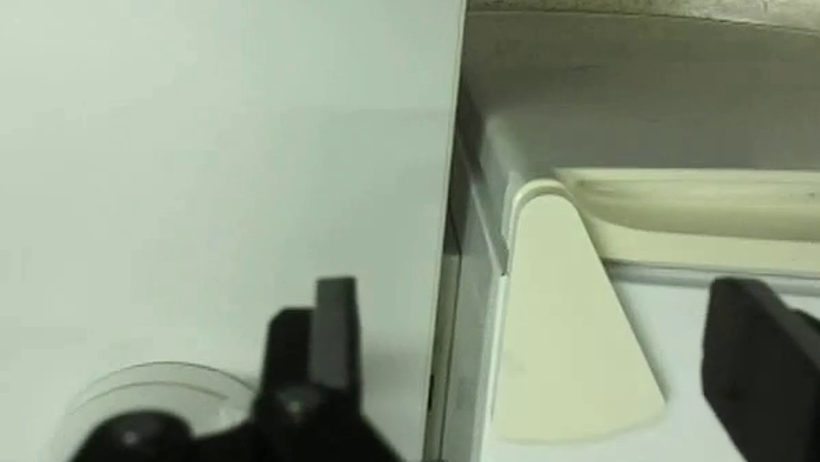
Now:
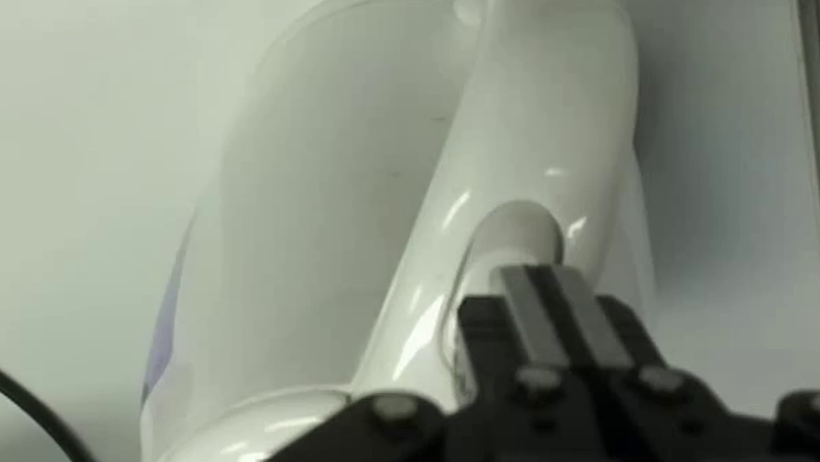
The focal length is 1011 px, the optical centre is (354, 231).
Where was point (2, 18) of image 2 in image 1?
out of view
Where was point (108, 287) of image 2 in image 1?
out of view
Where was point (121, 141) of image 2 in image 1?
out of view
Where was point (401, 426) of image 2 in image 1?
on the gripper
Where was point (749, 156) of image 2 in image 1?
out of view
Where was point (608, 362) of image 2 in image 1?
on the gripper
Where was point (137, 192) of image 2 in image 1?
out of view
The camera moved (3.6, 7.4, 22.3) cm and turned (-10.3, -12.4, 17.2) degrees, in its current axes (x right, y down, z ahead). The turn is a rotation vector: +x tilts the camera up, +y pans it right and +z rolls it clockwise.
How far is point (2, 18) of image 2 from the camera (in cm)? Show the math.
In image 1: out of view, so can't triangulate
Estimated depth: about 43.5 cm
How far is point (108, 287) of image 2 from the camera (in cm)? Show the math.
In image 1: out of view, so can't triangulate
Estimated depth: about 49.9 cm
